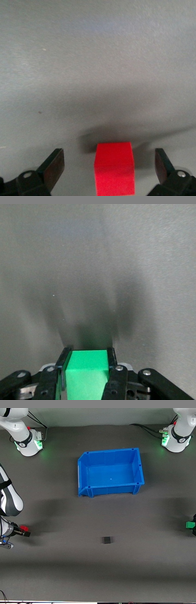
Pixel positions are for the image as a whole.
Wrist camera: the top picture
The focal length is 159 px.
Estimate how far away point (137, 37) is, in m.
0.138
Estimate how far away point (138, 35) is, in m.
0.138
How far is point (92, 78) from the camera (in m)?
0.145
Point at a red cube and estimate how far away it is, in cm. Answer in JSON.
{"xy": [114, 167], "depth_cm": 12.4}
